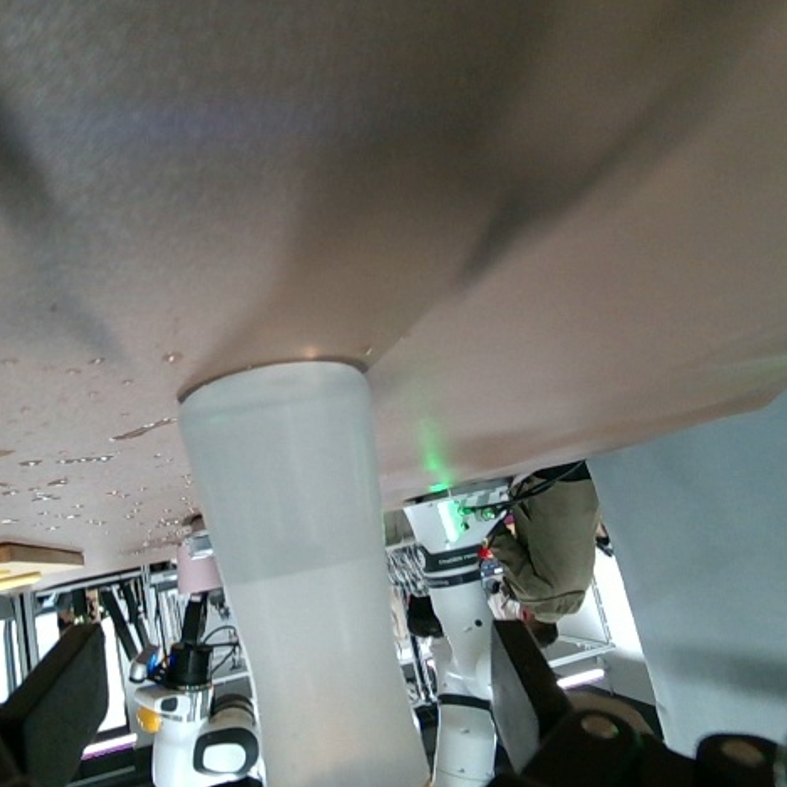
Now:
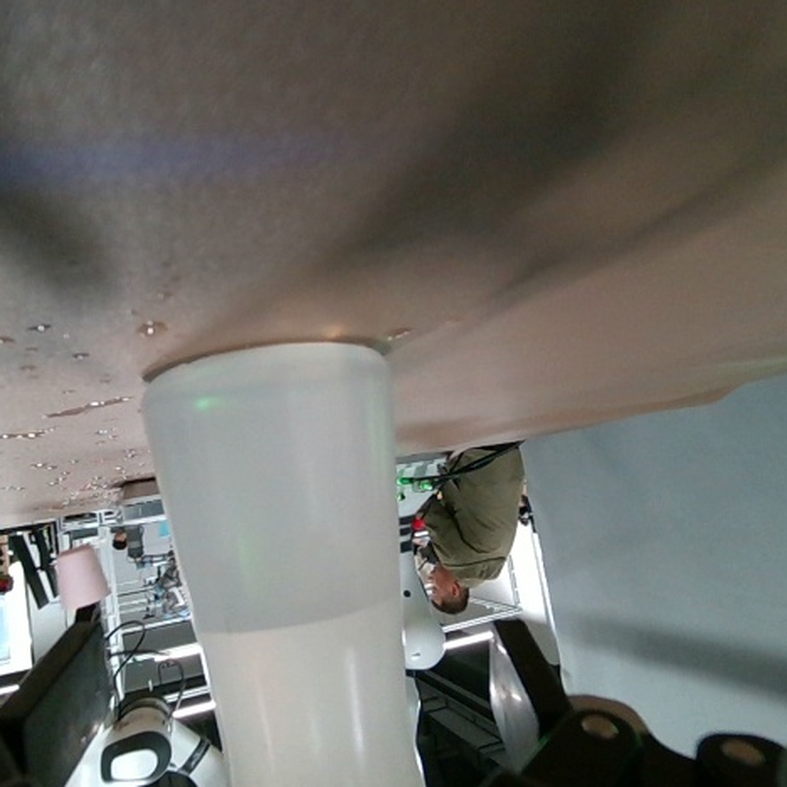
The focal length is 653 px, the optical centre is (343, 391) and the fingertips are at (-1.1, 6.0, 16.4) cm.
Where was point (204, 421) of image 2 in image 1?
[221, 434]
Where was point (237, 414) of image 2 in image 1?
[244, 427]
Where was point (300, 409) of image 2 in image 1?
[290, 422]
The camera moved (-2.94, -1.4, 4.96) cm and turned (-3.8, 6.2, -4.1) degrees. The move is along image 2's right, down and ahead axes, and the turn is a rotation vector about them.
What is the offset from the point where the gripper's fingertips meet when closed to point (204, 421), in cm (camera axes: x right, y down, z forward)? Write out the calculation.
Same point in image 1: (221, 434)
Lens distortion: small
Corrected for the turn = (221, 434) rotated by (3.8, -6.2, 4.1) degrees = (145, 380)
Disparity in x = 145 − 204 = -59 px
Pixels from centre = 145 − 343 = -198 px
Depth = (focal length × move right − pixels from centre × move ahead) / disparity = (653 × (-2.94) − (-198) × 4.96) / (-59) = (-1919.82 − (-982.08)) / (-59) = -937.74 / (-59) = 15.9 cm
Right of the camera = (x − centre x) × depth / focal length = (204 − 343) × 15.9 / 653 = -3.4 cm
Down from the camera = (y − centre y) × depth / focal length = (421 − 391) × 15.9 / 653 = 0.7 cm
From the fingertips = (right, down, depth) − fingertips = (-3.4, 0.7, 15.9) − (-1.1, 6.0, 16.4) = (-2.3, -5.3, -0.5) cm
Between the fingers? no
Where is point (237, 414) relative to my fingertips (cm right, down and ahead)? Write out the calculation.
Same point in image 1: (244, 427)
Lens distortion: small
Corrected for the turn = (244, 427) rotated by (3.8, -6.2, 4.1) degrees = (170, 374)
Disparity in x = 170 − 237 = -67 px
Pixels from centre = 170 − 343 = -173 px
Depth = (focal length × move right − pixels from centre × move ahead) / disparity = (653 × (-2.94) − (-173) × 4.96) / (-67) = (-1919.82 − (-858.08)) / (-67) = -1061.74 / (-67) = 15.8 cm
Right of the camera = (x − centre x) × depth / focal length = (237 − 343) × 15.8 / 653 = -2.6 cm
Down from the camera = (y − centre y) × depth / focal length = (414 − 391) × 15.8 / 653 = 0.6 cm
From the fingertips = (right, down, depth) − fingertips = (-2.6, 0.6, 15.8) − (-1.1, 6.0, 16.4) = (-1.5, -5.4, -0.6) cm
Between the fingers? no
